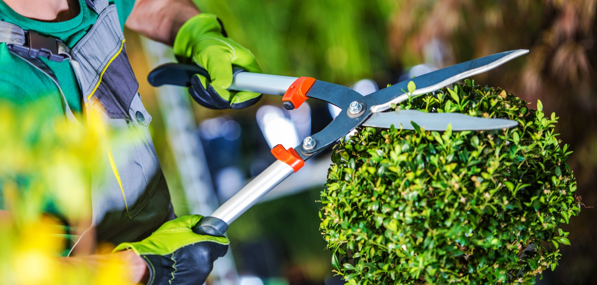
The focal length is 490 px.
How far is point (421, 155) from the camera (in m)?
0.509
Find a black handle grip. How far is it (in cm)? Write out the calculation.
Location: (175, 74)
Opposite edges: (147, 77), (206, 71)
Size in the image = √((206 − 147)² + (77 − 71)²) = 59 px
Actual size ≈ 9.1 cm
Distance = focal length × actual size / size in the image = 490 × 9.1 / 59 = 75.6 cm
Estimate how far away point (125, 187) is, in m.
0.618
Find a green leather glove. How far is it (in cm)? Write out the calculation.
Location: (215, 61)
Opposite edges: (192, 18), (238, 108)
Size in the image = √((238 − 192)² + (108 − 18)²) = 101 px
Actual size ≈ 15.7 cm
Distance = focal length × actual size / size in the image = 490 × 15.7 / 101 = 76.2 cm
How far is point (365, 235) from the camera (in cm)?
52.5
